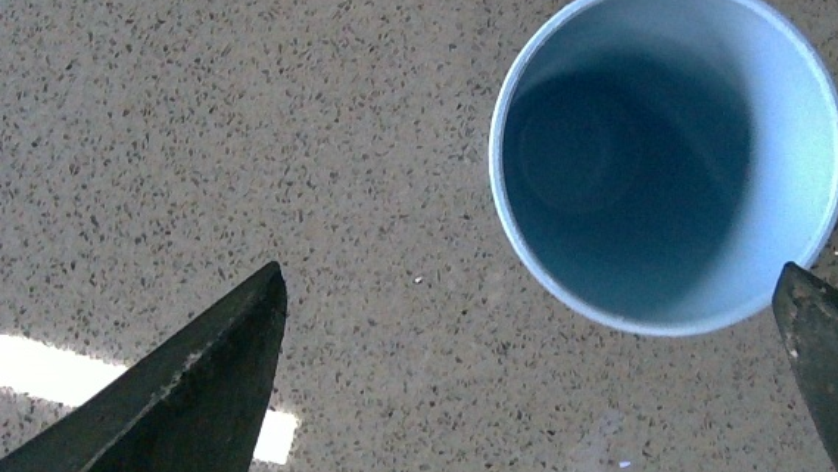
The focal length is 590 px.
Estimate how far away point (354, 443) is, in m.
0.221
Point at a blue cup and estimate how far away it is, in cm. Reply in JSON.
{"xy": [626, 202], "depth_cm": 22.2}
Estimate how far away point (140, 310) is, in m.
0.221
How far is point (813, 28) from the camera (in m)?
0.229
